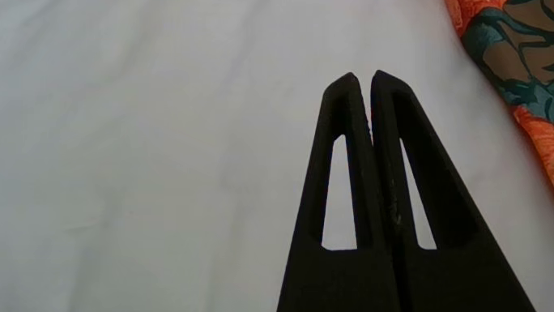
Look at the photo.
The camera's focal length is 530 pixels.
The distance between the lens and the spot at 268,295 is 26.2 cm.
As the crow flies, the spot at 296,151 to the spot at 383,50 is 7.9 cm.
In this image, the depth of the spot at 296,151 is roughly 28.2 cm.
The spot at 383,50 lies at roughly 29.7 cm from the camera.
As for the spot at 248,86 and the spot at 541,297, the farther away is the spot at 248,86.
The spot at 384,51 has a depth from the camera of 29.7 cm.
